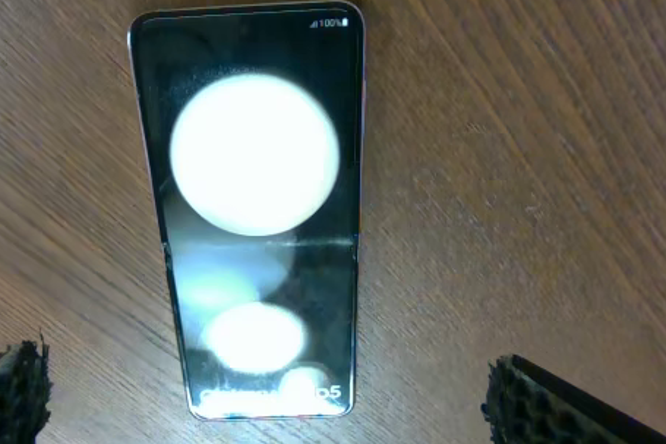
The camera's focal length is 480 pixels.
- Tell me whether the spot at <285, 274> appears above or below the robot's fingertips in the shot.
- Above.
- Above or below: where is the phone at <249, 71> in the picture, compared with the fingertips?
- Above.
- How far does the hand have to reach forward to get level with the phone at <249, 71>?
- Roughly 7.9 centimetres.
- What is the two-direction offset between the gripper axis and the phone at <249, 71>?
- Left: 0.8 centimetres, up: 4.6 centimetres.
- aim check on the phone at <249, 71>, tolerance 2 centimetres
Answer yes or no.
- no
